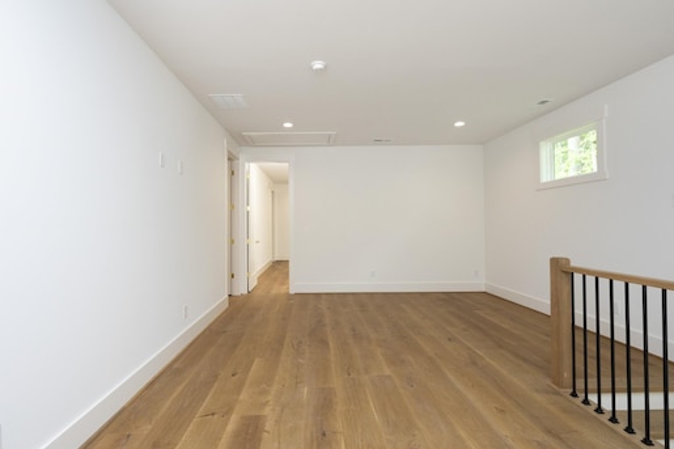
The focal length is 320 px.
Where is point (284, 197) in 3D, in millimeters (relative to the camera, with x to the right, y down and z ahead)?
(-1747, -911, 10199)

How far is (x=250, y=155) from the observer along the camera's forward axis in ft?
16.8

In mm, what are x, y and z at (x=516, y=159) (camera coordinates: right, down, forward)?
(2518, -943, 4708)

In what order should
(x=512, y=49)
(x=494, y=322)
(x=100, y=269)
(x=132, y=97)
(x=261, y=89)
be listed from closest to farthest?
(x=100, y=269), (x=132, y=97), (x=512, y=49), (x=261, y=89), (x=494, y=322)

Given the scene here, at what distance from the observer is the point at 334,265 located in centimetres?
540

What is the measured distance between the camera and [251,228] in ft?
18.9

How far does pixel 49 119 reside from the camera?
137 cm

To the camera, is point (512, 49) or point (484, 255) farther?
point (484, 255)

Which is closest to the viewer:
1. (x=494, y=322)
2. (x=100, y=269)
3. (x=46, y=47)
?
(x=46, y=47)

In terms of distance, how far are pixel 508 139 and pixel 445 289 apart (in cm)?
255

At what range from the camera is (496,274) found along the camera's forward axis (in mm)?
5258

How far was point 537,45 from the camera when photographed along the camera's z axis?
2.44 meters

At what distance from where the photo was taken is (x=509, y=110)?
390 centimetres

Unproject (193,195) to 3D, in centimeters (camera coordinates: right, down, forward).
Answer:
(-145, -29, 308)

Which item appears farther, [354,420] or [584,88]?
[584,88]

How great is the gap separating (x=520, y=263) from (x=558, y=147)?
5.32ft

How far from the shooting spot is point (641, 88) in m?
2.98

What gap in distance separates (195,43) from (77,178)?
4.29ft

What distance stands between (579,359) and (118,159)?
12.6ft

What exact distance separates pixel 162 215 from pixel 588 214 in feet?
13.8

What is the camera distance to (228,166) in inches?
188

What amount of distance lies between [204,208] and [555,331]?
3.30 m

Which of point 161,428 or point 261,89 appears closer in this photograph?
point 161,428
